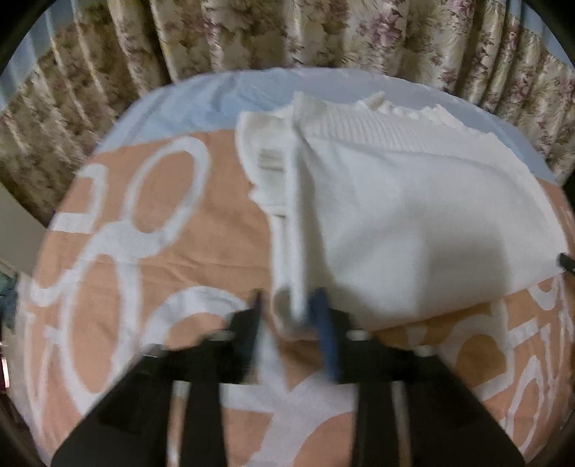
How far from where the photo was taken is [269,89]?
291 mm

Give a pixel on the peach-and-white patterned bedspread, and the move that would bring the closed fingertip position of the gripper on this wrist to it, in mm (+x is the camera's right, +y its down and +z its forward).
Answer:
(143, 251), offset (-122, -22, 28)

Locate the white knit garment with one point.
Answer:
(413,215)

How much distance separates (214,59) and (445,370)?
676 mm

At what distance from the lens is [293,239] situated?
0.126 meters

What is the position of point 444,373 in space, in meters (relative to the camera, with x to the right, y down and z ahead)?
(0.053, 0.047, 0.050)

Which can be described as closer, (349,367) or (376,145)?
(349,367)

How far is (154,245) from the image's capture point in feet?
0.527

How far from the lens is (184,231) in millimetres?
167

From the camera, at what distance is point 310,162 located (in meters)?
0.170

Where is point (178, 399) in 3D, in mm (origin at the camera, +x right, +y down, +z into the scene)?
(-72, 107, 101)

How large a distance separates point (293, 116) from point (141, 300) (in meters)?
0.219

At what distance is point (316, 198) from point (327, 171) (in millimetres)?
33

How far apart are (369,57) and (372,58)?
1.2 cm

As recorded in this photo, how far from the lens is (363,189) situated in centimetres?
15.7

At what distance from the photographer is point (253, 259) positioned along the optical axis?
0.504 feet

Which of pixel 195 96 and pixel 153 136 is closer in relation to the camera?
pixel 153 136

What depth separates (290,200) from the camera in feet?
0.447

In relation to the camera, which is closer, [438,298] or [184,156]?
[438,298]
